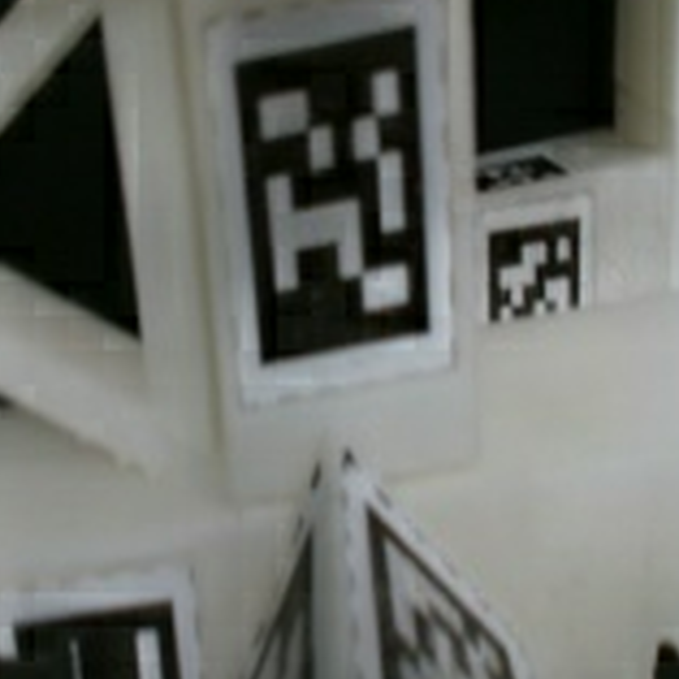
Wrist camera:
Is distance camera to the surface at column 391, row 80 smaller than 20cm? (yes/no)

yes

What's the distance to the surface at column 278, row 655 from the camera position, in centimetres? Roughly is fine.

7

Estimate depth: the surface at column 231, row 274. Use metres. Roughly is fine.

0.08

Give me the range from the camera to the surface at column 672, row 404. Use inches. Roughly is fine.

3

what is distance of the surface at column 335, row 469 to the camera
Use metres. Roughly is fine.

0.08

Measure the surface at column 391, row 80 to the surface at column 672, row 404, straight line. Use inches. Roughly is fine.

2

